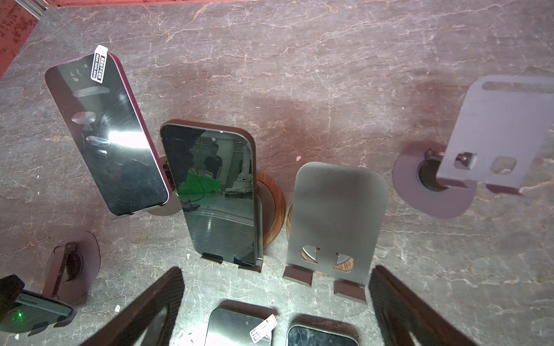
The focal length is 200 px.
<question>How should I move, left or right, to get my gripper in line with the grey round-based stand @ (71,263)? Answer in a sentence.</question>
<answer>The answer is left.</answer>
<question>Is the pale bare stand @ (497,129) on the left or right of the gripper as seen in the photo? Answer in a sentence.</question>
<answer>Pretty sure it's right.</answer>
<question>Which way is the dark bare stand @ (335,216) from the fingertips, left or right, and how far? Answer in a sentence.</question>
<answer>I'd say 5 centimeters right.</answer>
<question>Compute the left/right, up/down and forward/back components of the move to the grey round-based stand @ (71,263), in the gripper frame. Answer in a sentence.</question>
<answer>You'd move 27 centimeters left, 14 centimeters down and 12 centimeters forward.</answer>
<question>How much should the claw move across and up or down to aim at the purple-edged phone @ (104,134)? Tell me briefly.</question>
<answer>Just 16 centimeters left and 3 centimeters up.</answer>
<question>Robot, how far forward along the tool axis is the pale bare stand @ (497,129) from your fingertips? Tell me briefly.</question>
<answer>The pale bare stand @ (497,129): 8 centimeters.</answer>
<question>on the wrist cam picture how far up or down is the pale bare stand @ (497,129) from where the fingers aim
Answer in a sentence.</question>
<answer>Move 5 centimeters up.</answer>
